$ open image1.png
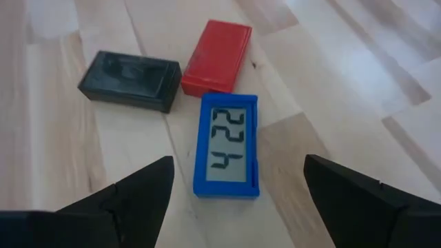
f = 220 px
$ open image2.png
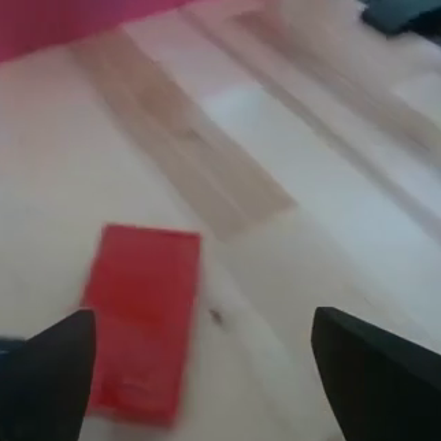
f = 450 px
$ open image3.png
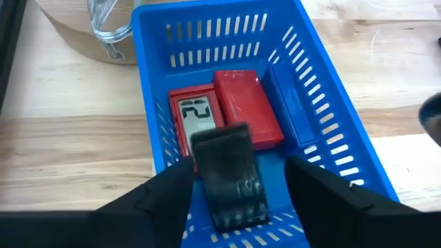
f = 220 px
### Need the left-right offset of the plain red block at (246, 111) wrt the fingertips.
0.7 centimeters to the right, approximately.

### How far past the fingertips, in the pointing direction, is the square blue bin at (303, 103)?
Roughly 5.7 centimeters.

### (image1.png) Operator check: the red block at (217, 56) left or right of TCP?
Confirmed: left.

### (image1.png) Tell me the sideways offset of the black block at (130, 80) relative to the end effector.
Should be 7.2 centimeters to the left.

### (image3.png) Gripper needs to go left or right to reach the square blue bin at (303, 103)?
Hmm, right.

